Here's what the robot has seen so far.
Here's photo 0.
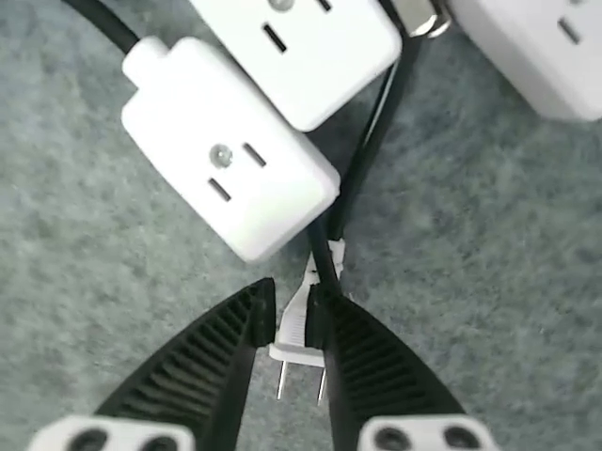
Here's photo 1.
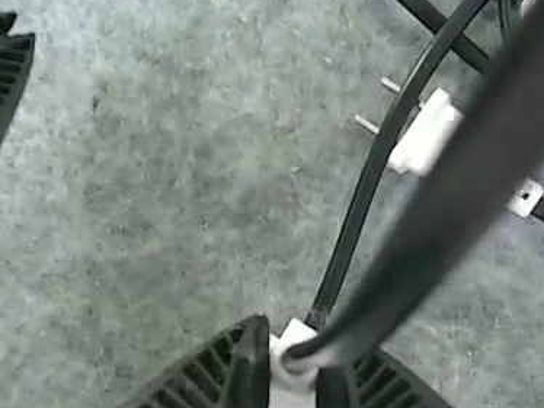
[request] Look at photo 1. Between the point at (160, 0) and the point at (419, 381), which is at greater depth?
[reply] The point at (160, 0).
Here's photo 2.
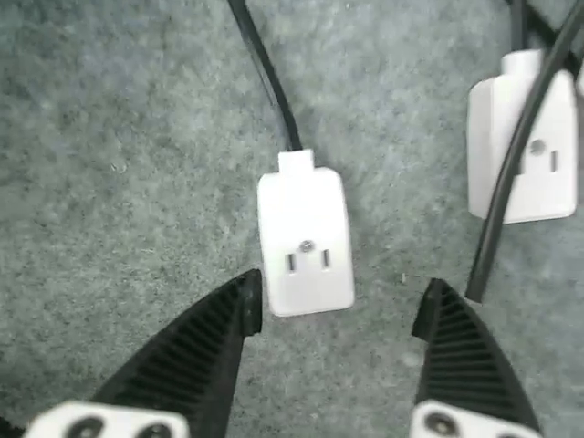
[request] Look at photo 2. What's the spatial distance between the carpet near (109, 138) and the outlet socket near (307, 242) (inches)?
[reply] 3.1 inches.
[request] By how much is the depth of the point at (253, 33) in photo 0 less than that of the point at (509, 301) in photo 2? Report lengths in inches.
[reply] 3.3 inches.
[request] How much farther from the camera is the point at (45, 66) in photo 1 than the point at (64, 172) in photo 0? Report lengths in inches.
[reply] 3.5 inches.
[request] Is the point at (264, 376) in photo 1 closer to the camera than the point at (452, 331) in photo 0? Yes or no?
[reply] Yes.
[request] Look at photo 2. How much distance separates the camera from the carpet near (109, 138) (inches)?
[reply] 5.7 inches.
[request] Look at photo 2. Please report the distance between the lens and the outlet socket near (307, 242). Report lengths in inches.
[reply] 5.1 inches.
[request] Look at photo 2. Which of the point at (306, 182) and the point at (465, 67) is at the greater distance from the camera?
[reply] The point at (465, 67).
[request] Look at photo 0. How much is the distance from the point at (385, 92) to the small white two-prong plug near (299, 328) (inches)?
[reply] 3.0 inches.
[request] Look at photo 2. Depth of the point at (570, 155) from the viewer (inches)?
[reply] 5.5 inches.
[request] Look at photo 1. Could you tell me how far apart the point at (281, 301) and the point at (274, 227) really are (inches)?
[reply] 0.8 inches.
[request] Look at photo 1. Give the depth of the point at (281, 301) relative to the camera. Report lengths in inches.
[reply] 7.3 inches.
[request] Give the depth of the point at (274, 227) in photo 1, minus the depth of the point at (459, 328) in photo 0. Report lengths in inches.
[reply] 2.0 inches.
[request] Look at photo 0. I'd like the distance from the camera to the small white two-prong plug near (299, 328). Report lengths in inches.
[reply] 5.4 inches.
